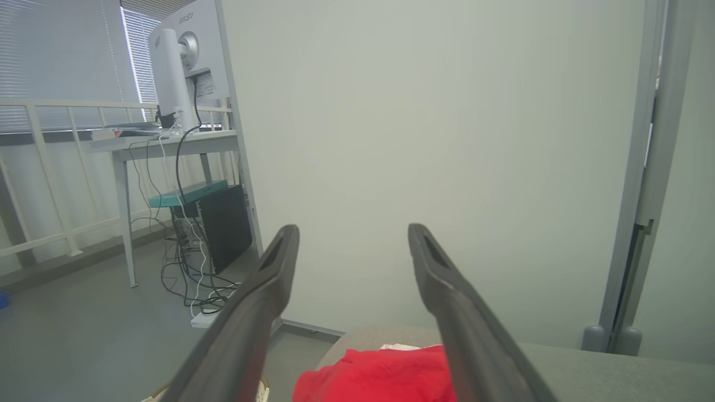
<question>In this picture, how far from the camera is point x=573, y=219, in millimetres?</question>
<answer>The depth is 581 mm.</answer>
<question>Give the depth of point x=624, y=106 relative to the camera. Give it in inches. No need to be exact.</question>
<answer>Looks like 20 in.</answer>
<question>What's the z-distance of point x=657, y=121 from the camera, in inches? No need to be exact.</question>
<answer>20 in from the camera.</answer>
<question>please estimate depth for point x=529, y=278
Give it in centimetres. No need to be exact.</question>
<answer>Somewhere near 64 cm.</answer>
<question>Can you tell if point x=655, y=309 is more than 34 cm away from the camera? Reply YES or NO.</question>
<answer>YES</answer>
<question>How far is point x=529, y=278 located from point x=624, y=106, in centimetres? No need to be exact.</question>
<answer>They're about 40 cm apart.</answer>
